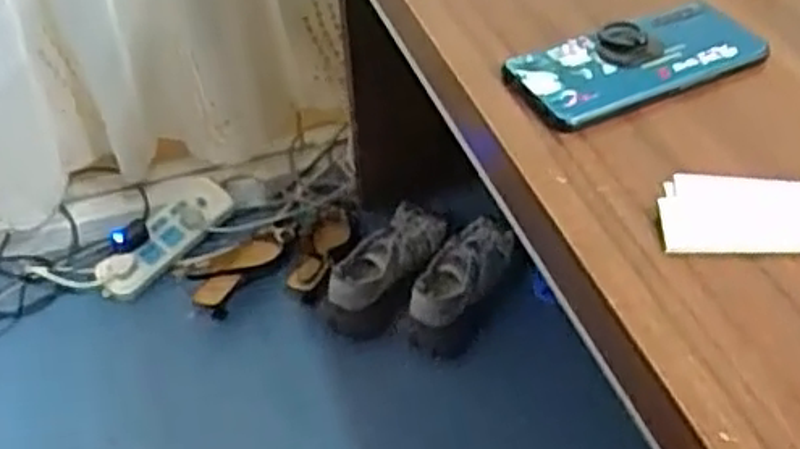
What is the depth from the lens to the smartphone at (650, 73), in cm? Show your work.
Edges: (525, 100), (742, 25)
Physical size across the view ≈ 14.2 cm
Apparent size = √((742 - 525)² + (100 - 25)²) = 230 px
Focal length ≈ 910 px
Distance = focal length × physical size / apparent size = 910 × 14.2 / 230 = 56.2 cm
